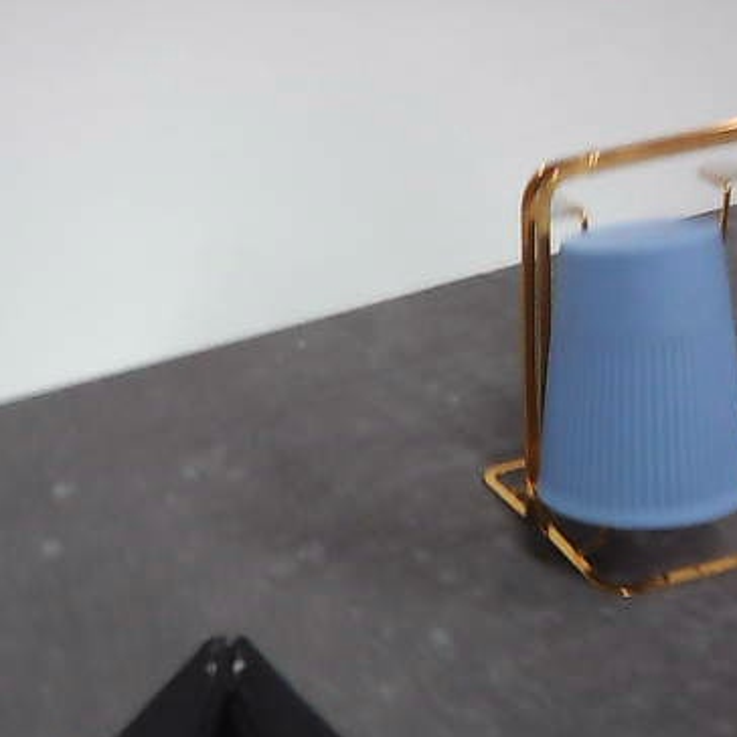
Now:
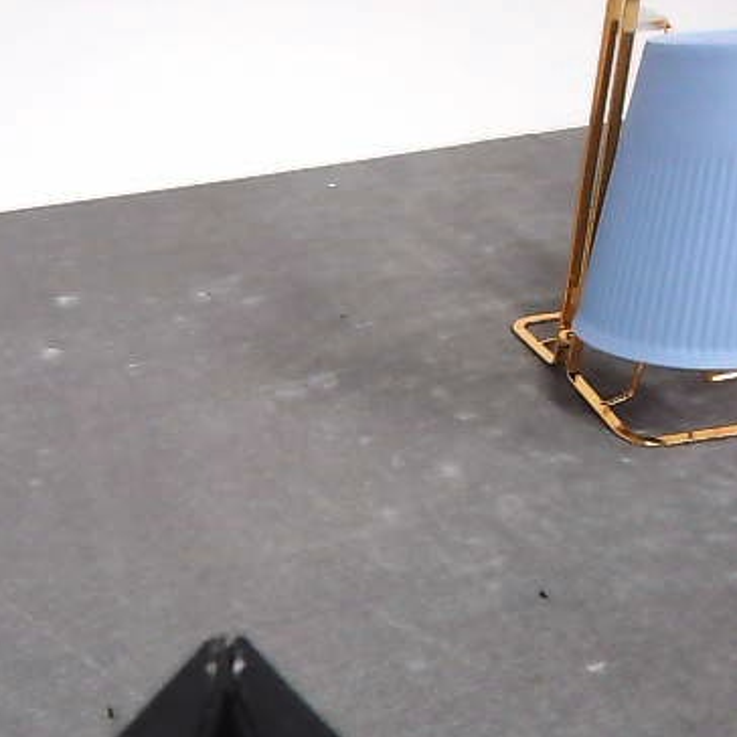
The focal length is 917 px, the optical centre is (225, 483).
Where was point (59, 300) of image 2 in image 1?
[57, 492]
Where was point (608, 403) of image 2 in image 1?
[582, 553]
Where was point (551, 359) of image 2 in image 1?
[523, 511]
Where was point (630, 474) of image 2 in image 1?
[611, 626]
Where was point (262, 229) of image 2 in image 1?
[240, 398]
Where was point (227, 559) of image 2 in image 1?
out of view
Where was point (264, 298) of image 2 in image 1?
[248, 471]
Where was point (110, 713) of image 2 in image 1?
out of view
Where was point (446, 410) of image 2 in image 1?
[430, 573]
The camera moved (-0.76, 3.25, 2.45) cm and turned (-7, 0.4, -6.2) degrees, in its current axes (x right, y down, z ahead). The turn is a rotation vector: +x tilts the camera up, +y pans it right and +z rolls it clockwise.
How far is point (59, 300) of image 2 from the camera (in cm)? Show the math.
Match in image 1: (57, 492)
Lens distortion: small
With the camera's turn undone = (57, 492) rotated by (7, -0.4, 6.2) degrees = (55, 361)
Shift in y = 361 - 300 = 61 px
Pixels from centre = 361 - 483 = -122 px
Depth = (focal length * move down - pixels from centre * move ahead) / shift = (917 * 3.25 - (-122) * 2.45) / 61 = (2980.25 - (-298.9)) / 61 = 3279.15 / 61 = 53.8 cm
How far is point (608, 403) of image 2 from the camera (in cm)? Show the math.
Match in image 1: (582, 553)
Lens distortion: small
With the camera's turn undone = (582, 553) rotated by (7, -0.4, 6.2) degrees = (570, 479)
Shift in y = 479 - 403 = 76 px
Pixels from centre = 479 - 483 = -4 px
Depth = (focal length * move down - pixels from centre * move ahead) / shift = (917 * 3.25 - (-4) * 2.45) / 76 = (2980.25 - (-9.8)) / 76 = 2990.05 / 76 = 39.3 cm
